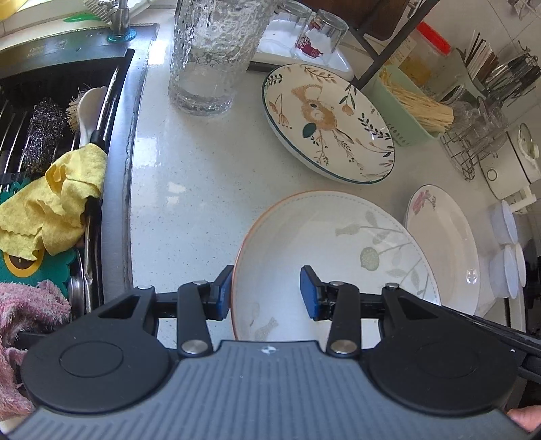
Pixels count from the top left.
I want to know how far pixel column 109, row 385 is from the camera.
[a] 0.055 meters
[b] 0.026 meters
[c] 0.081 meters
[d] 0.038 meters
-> [d]
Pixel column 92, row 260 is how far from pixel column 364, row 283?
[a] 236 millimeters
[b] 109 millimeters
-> [a]
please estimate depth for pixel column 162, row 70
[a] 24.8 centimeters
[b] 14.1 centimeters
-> [a]
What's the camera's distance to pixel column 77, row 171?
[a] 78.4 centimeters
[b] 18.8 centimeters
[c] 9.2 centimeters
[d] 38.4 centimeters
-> [b]
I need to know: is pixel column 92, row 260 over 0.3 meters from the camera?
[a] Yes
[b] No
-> [b]
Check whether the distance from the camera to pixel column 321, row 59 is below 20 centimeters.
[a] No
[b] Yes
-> [a]
